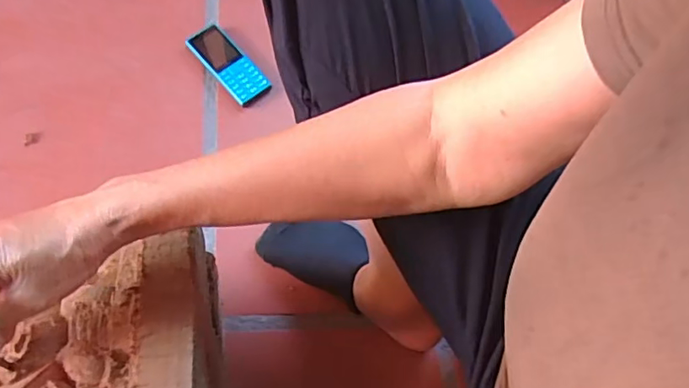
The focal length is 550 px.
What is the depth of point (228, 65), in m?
0.722
